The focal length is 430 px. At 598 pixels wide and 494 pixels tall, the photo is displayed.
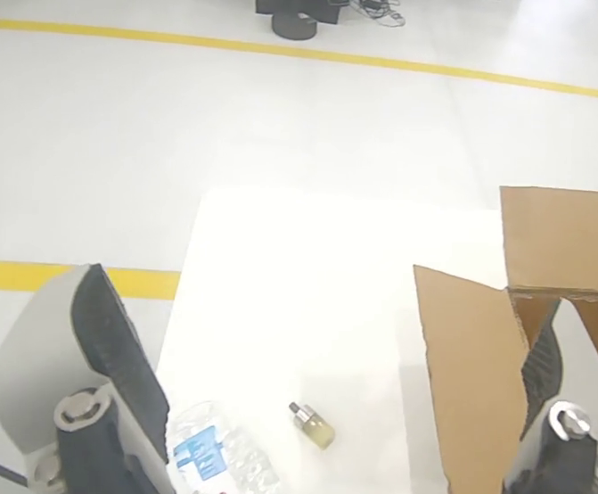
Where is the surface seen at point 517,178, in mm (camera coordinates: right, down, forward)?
(948, -301, 1779)

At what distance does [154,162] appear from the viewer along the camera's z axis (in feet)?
5.48

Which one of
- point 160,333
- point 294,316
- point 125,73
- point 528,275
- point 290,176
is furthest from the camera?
point 125,73

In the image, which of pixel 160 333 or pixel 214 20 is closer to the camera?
pixel 160 333

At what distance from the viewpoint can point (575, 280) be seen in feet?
1.40

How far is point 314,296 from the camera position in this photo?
0.60 meters

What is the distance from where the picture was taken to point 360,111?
6.525ft

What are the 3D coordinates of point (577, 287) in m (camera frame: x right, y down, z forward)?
(0.300, 0.042, 0.425)

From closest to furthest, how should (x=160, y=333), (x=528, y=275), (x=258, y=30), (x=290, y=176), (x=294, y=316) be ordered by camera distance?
(x=528, y=275), (x=294, y=316), (x=160, y=333), (x=290, y=176), (x=258, y=30)

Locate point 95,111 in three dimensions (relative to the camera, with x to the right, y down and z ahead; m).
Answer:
(-0.815, -0.541, 1.829)

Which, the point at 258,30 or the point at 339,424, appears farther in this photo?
the point at 258,30

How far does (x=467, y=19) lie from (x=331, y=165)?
1815 millimetres

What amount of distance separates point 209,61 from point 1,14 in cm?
110.3

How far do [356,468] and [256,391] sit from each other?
0.15m

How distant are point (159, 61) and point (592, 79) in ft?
7.98

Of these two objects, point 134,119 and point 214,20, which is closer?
point 134,119

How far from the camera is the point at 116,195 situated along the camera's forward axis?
155.2cm

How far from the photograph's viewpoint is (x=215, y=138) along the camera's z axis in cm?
178.6

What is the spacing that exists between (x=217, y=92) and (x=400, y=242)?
156.4 cm

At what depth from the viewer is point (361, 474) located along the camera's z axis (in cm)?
45.3

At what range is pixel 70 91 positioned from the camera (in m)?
1.90

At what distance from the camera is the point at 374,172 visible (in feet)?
5.69

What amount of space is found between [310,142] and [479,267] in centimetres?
128.2
